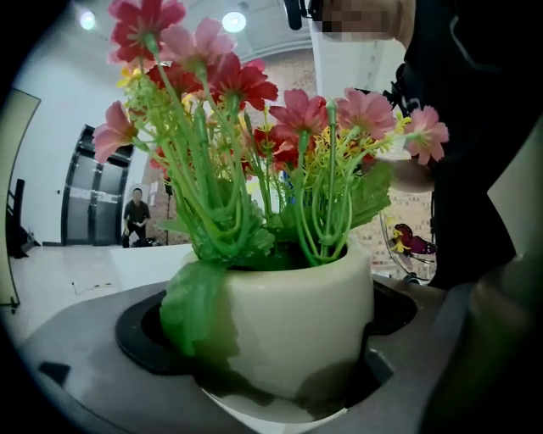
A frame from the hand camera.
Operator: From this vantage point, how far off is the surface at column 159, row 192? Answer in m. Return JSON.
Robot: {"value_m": 2.58}
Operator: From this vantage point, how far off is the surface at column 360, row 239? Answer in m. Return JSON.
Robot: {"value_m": 1.29}
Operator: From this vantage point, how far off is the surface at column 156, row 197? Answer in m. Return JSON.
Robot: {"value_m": 2.61}
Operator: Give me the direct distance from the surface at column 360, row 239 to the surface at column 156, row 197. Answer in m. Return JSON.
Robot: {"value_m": 4.28}
